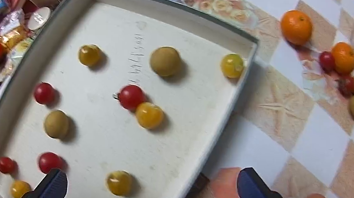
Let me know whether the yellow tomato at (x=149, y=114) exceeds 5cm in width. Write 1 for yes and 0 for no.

0

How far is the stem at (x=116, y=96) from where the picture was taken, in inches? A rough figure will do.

8in

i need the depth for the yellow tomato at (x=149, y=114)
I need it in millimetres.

164mm

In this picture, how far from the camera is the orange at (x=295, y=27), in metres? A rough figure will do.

0.15m

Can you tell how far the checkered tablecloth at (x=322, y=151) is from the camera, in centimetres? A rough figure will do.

15cm

